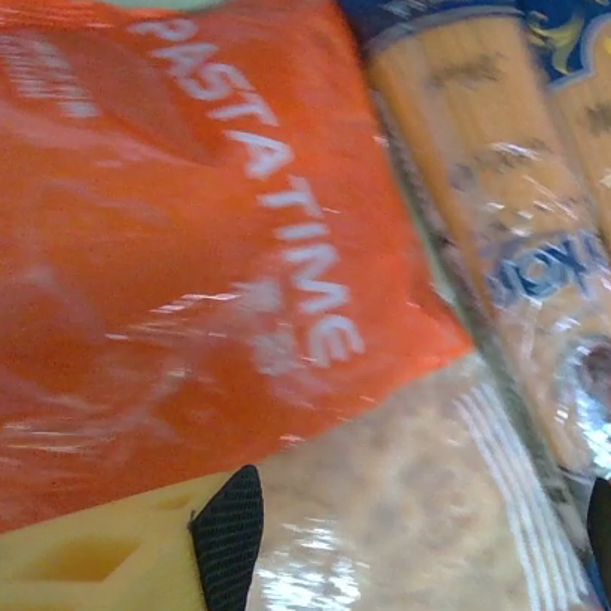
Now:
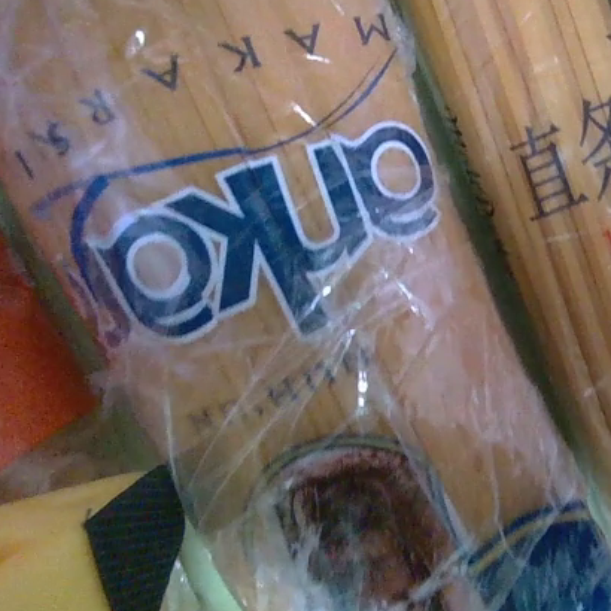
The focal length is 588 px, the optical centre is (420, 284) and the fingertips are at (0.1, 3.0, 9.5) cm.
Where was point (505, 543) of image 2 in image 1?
out of view
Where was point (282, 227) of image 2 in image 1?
[577, 260]
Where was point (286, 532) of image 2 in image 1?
[578, 374]
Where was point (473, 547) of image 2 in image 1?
out of view
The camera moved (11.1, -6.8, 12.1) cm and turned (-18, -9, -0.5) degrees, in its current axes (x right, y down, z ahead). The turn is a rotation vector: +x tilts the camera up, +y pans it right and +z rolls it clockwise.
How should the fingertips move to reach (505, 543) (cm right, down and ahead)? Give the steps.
In image 1: out of view, so can't triangulate
Depth by eye ≈ 9.1 cm
Right of the camera = (x - centre x) · depth / focal length = (505 - 420) · 9.1 / 588 = 1.3 cm
Down from the camera = (y - centre y) · depth / focal length = (543 - 284) · 9.1 / 588 = 4.0 cm
Offset = (right, down, depth) - fingertips = (1.3, 4.0, 9.1) - (0.1, 3.0, 9.5) = (1.2, 1.0, -0.4) cm
Between the fingers? yes
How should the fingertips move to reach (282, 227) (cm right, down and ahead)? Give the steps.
In image 1: (577, 260)
Lens distortion: small
With the camera's turn undone = (577, 260) rotated by (18, 9, 0.5) degrees = (698, 60)
Shift in x = 698 - 282 = 416 px
Pixels from centre = 698 - 420 = 278 px
Depth = (focal length · move right - pixels from centre · move ahead) / shift = (588 · 11.1 - 278 · 12.1) / 416 = (6526.8 - 3363.8) / 416 = 3163 / 416 = 7.6 cm
Right of the camera = (x - centre x) · depth / focal length = (282 - 420) · 7.6 / 588 = -1.8 cm
Down from the camera = (y - centre y) · depth / focal length = (227 - 284) · 7.6 / 588 = -0.7 cm
Offset = (right, down, depth) - fingertips = (-1.8, -0.7, 7.6) - (0.1, 3.0, 9.5) = (-1.9, -3.7, -1.9) cm
Between the fingers? no
